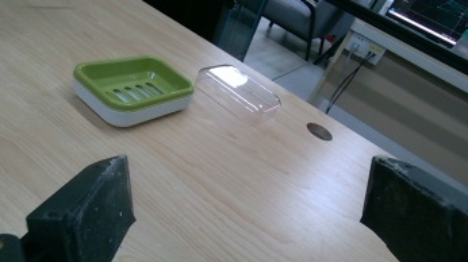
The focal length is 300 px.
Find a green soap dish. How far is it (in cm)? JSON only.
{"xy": [134, 89], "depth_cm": 38.5}
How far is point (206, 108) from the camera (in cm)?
43.0
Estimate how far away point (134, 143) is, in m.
0.322
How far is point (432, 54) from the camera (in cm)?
120.1
